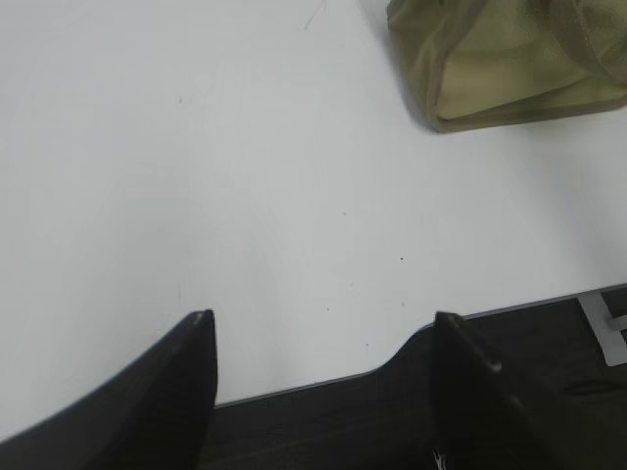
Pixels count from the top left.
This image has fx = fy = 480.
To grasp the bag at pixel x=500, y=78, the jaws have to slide right.
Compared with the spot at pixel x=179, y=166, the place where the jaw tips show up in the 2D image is lower.
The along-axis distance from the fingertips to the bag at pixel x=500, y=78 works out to 12 inches.
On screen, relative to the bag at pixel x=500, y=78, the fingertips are lower.
